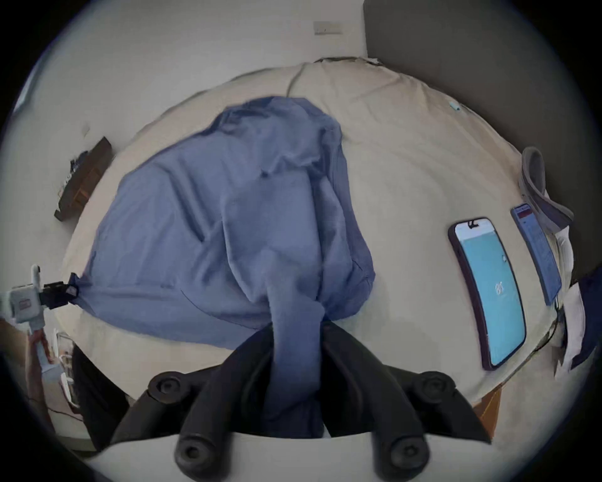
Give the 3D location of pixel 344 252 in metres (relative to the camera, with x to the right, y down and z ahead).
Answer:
(0.036, 0.009, 0.145)

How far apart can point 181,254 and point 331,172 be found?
0.210 meters

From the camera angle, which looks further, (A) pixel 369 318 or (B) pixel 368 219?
(B) pixel 368 219

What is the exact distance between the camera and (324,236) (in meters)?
0.161

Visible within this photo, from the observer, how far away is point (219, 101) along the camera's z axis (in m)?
0.527

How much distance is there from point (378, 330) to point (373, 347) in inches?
0.58

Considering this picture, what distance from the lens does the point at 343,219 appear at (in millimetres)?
164

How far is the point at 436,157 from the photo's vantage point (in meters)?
0.200

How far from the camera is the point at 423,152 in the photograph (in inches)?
8.19

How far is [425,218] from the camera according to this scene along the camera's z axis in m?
0.163

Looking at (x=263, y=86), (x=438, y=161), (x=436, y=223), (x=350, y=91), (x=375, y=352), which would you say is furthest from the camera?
(x=263, y=86)

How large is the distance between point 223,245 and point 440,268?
0.221 meters

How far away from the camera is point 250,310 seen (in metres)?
0.144

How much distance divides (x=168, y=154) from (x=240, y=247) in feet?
1.410

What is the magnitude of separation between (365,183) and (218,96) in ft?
2.834

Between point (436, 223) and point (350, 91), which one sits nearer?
point (436, 223)

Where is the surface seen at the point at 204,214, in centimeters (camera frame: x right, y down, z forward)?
(-12.7, -3.6, 21.2)

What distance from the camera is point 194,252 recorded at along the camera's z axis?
0.603 feet

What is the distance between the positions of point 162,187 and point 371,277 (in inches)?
15.14

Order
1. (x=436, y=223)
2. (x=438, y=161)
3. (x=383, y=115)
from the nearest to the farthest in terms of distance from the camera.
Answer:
(x=436, y=223), (x=438, y=161), (x=383, y=115)

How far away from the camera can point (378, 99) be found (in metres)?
0.317

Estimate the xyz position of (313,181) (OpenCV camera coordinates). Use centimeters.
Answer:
(1.4, -6.9, 19.8)

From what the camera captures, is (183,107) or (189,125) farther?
(183,107)
